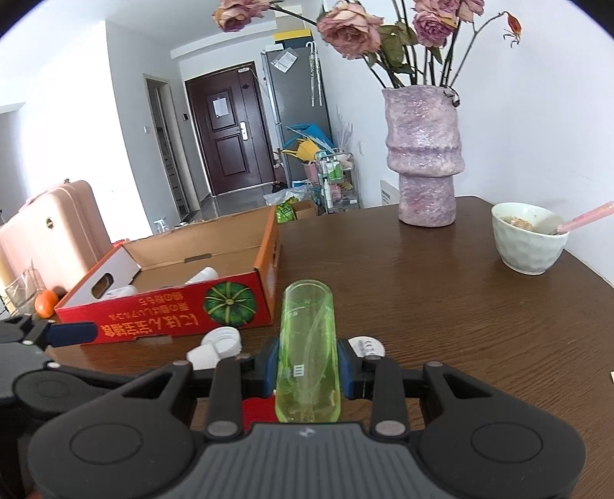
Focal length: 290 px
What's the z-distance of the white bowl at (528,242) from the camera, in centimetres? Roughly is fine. about 26 cm
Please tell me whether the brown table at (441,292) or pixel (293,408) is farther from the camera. the brown table at (441,292)
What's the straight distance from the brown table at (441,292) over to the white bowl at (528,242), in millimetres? about 127 mm
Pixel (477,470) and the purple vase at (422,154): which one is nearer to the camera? pixel (477,470)
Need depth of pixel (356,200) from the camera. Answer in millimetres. about 1995 mm
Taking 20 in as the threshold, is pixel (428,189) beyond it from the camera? nope
